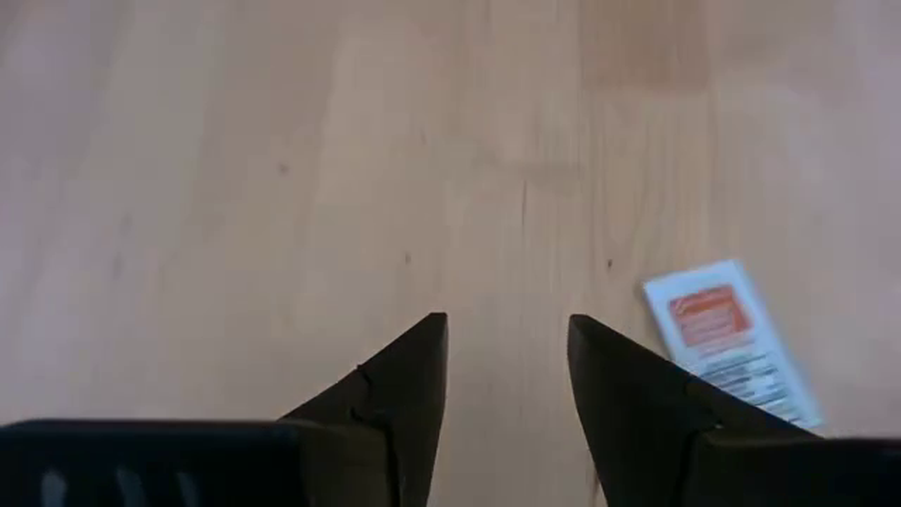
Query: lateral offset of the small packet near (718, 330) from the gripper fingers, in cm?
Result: 7.6 cm right
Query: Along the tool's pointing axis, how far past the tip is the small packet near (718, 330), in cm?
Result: 3.5 cm
